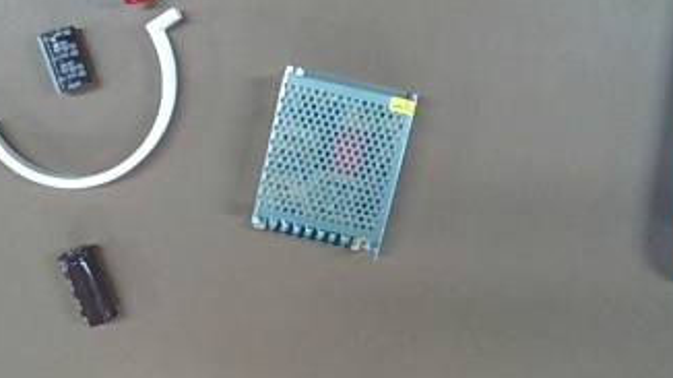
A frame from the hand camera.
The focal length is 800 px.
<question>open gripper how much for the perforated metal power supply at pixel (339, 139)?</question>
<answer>Best guess: 3.9 in.</answer>
